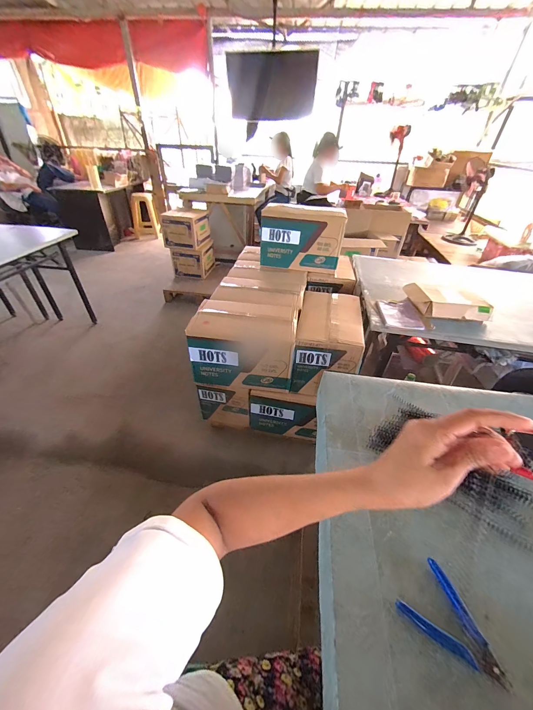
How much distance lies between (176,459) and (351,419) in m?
1.15

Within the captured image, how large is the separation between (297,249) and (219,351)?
80.0 cm

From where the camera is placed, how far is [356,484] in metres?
0.26

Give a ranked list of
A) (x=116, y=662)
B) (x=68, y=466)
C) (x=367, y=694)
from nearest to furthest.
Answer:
(x=116, y=662) → (x=367, y=694) → (x=68, y=466)

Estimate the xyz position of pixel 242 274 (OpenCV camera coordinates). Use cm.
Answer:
(-13.7, -45.7, 154.0)

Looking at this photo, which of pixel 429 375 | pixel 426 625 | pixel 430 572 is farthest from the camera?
pixel 429 375

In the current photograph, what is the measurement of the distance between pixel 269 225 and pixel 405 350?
111.7cm

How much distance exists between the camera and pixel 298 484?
0.29 metres

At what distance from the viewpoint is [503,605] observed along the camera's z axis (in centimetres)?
36.6

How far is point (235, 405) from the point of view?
4.422ft

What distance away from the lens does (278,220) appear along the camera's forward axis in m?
1.48

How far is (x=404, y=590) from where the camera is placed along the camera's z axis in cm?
37.7

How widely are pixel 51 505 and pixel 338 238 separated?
6.991 feet

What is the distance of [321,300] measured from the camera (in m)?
1.34

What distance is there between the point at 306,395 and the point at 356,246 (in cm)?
173.5

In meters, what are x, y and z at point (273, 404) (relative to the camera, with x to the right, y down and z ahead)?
(0.034, 0.237, 1.289)

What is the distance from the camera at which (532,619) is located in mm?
356

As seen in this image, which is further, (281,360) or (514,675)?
(281,360)

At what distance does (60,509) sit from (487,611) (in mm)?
1886

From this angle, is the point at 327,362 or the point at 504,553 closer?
the point at 504,553

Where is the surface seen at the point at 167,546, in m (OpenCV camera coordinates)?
(-0.082, 0.160, 0.225)

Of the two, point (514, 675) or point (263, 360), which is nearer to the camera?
point (514, 675)

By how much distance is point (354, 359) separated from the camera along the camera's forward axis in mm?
1065
